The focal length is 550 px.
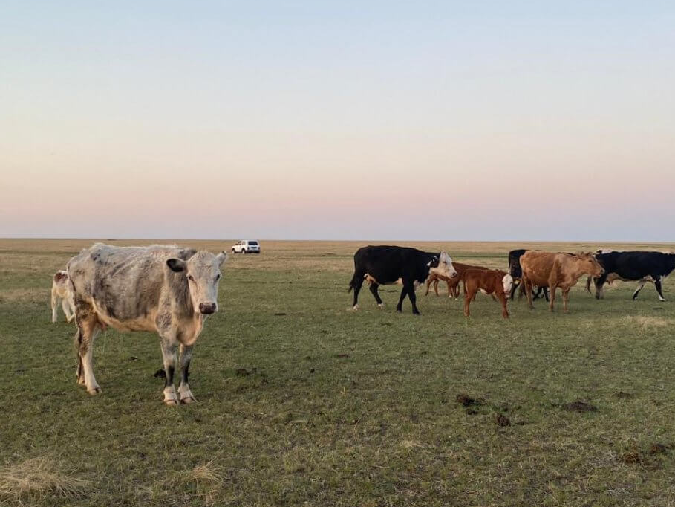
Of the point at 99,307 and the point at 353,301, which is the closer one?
the point at 99,307

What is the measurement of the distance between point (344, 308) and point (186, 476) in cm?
1313

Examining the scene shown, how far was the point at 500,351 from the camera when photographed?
38.2ft

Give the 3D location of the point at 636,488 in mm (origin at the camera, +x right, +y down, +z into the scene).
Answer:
(2836, 2231, 5243)

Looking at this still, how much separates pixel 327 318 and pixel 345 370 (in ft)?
20.8

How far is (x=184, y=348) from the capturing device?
27.0 feet

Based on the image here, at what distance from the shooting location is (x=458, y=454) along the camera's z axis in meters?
6.04

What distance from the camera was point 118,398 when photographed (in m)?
8.23

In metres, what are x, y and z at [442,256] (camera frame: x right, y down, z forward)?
(3.48, 0.10, 18.13)

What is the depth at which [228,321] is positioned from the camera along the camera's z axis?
15.8 m

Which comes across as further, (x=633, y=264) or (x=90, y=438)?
(x=633, y=264)

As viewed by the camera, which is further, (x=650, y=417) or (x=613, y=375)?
(x=613, y=375)

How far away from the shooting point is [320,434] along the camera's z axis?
22.0 ft

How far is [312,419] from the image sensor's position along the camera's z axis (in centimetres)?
725

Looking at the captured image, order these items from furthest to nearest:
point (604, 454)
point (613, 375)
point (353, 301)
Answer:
1. point (353, 301)
2. point (613, 375)
3. point (604, 454)

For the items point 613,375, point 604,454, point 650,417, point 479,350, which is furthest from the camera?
point 479,350

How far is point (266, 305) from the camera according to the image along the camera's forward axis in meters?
19.1

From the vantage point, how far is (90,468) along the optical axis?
5584 mm

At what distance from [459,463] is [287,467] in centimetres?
180

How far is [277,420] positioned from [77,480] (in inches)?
105

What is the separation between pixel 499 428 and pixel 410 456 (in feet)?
5.03

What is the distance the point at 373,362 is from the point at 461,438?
13.5 ft

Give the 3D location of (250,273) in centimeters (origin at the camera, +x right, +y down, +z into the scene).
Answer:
(-552, 127, 3469)
